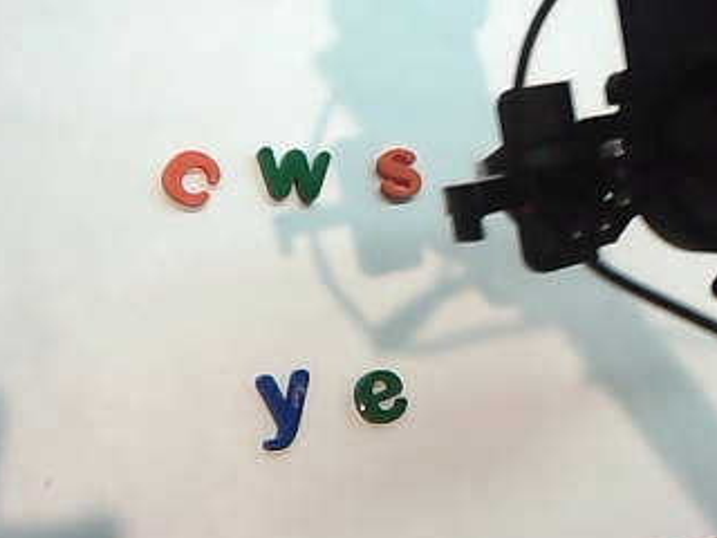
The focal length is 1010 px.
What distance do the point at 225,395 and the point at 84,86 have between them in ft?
0.471

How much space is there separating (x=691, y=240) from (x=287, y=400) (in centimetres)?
20.6

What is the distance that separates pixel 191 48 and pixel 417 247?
0.448 ft

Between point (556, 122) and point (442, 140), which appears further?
point (442, 140)

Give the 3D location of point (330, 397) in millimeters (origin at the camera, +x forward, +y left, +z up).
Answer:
(456, 12, -57)

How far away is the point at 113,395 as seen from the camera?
42.8cm

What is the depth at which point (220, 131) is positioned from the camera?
459mm

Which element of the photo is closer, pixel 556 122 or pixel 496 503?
pixel 556 122

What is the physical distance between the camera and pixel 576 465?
489mm

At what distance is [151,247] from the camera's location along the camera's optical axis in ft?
1.448

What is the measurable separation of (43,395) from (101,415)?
2.3 cm

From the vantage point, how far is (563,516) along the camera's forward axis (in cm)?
48.2

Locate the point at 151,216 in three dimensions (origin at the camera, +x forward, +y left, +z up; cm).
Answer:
(44.3, 8.7, 2.3)

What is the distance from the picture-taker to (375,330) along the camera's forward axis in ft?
1.534

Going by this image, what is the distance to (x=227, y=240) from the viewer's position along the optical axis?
0.452 metres

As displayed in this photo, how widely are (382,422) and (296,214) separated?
0.101 meters

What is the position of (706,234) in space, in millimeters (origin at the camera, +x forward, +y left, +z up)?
(294, -104, 10)

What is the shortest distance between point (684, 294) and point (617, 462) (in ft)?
0.319

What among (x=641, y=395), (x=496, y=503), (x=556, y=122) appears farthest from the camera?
(x=641, y=395)

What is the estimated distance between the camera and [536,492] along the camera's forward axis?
480 millimetres

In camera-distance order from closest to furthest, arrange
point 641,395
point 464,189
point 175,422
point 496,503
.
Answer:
1. point 464,189
2. point 175,422
3. point 496,503
4. point 641,395

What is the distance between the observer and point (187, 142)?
1.487 ft

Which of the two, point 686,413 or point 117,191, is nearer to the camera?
point 117,191
